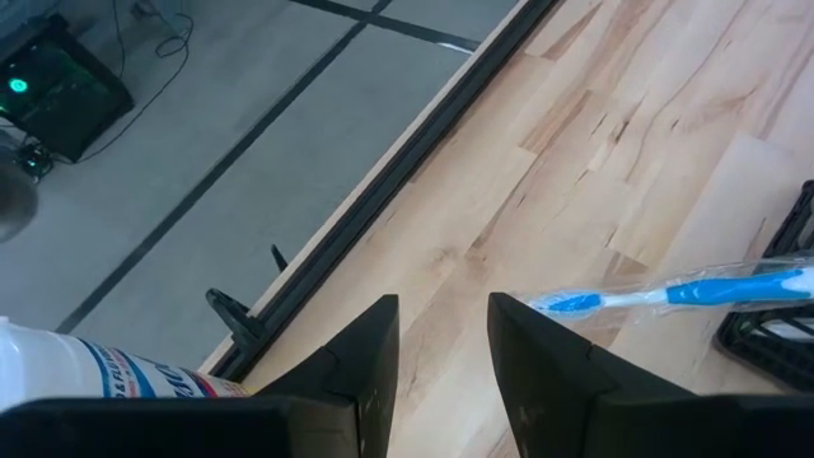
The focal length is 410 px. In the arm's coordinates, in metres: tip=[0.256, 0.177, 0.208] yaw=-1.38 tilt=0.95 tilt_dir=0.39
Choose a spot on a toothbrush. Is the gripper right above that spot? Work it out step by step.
Toothbrush: at (786, 285)
Where the gripper would land: (513, 424)
Error right in the picture: about 0.135 m
Error up in the picture: about 0.036 m
Picture right, in the arm's axes = (cos(yaw), sin(yaw)) = (cos(-1.38), sin(-1.38)) = (0.190, -0.982)
Picture up, in the arm's axes = (-sin(yaw), cos(yaw)) = (0.982, 0.190)
Move = error right * picture right + error up * picture up = 0.135 * (0.190, -0.982) + 0.036 * (0.982, 0.190) = (0.061, -0.126) m
New position = tip + move = (0.256, 0.177) + (0.061, -0.126) = (0.317, 0.051) m
Distance to move = sqrt(0.061^2 + (-0.126)^2) = 0.140 m
Lined up (within 0.02 m)? 0.140 >= 0.02, so no
